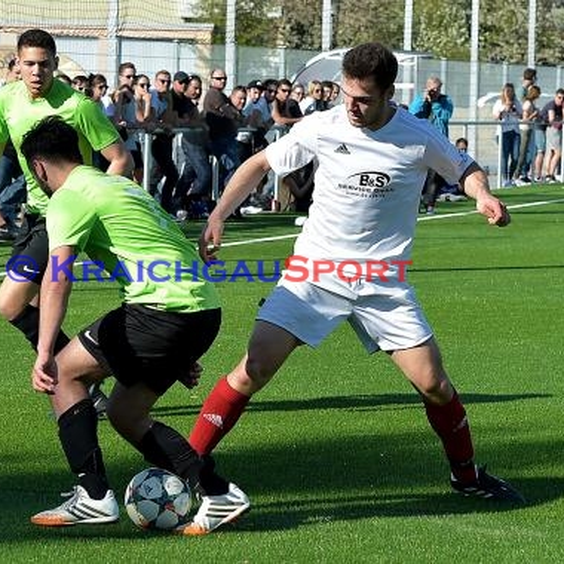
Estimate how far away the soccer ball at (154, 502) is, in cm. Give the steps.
Edge pixels: (124, 498), (192, 498)
Physical size ≈ 26.8 cm
Apparent size = 192 - 124 = 68 px
Focal length ≈ 1770 px
Depth = focal length × physical size / apparent size = 1770 × 26.8 / 68 = 697.6 cm
